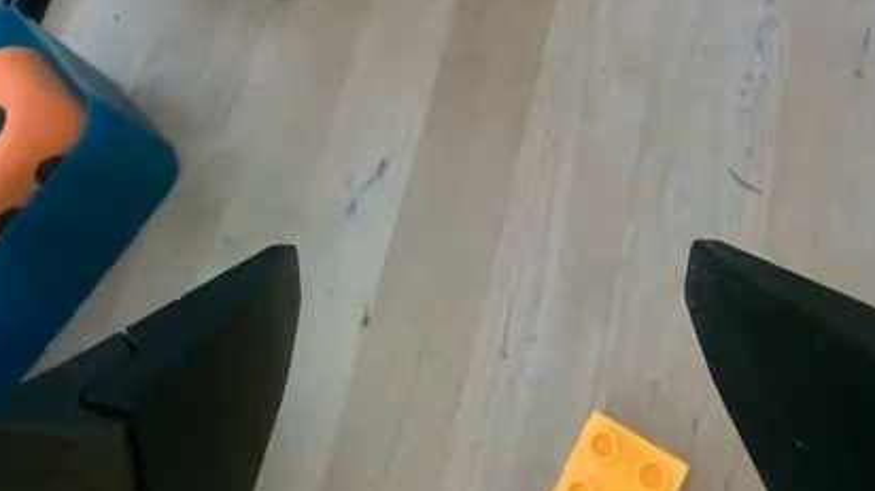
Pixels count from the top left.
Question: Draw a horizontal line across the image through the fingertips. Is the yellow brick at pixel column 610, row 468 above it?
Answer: No.

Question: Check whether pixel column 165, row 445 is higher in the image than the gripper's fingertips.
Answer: No.

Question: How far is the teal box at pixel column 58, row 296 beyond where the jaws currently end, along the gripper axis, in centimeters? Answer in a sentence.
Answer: Along the tool axis, the teal box at pixel column 58, row 296 sits beyond the tool tip by 19.2 centimeters.

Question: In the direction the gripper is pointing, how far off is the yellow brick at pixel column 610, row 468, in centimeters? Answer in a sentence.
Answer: Only counting the approach direction, the yellow brick at pixel column 610, row 468 is forward of the fingertip plane by 6.7 centimeters.

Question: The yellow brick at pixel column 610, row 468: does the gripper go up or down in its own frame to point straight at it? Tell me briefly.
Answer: It's down in the gripper's frame.

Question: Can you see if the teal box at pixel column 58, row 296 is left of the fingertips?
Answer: yes

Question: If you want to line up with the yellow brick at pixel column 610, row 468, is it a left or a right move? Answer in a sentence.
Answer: To grasp the yellow brick at pixel column 610, row 468, the jaws have to slide right.

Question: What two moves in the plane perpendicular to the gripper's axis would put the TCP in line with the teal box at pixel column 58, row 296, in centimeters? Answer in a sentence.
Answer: It's 18.9 centimeters to the left and 12.8 centimeters down in the gripper's frame.

